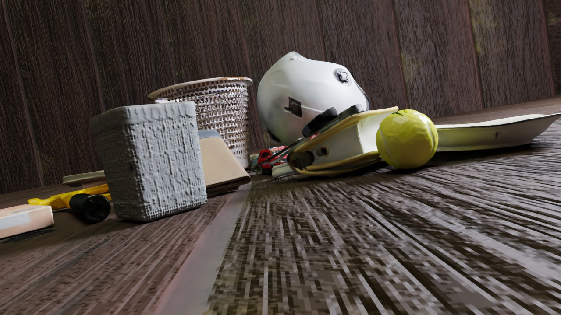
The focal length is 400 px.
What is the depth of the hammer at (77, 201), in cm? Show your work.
Edge pixels: (27, 203), (108, 187)
Actual size across the view ≈ 11.9 cm
Apparent size = √((108 − 27)² + (203 − 187)²) = 83 px
Depth = focal length × actual size / apparent size = 400 × 11.9 / 83 = 57.3 cm
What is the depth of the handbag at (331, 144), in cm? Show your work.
Edge pixels: (273, 177), (397, 107)
Actual size across the view ≈ 19.9 cm
Apparent size = √((397 − 273)² + (177 − 107)²) = 142 px
Depth = focal length × actual size / apparent size = 400 × 19.9 / 142 = 56.1 cm
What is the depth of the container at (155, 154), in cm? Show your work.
Edge pixels: (141, 104), (156, 219)
Actual size across the view ≈ 12.6 cm
Apparent size = √((156 − 141)² + (219 − 104)²) = 116 px
Depth = focal length × actual size / apparent size = 400 × 12.6 / 116 = 43.4 cm
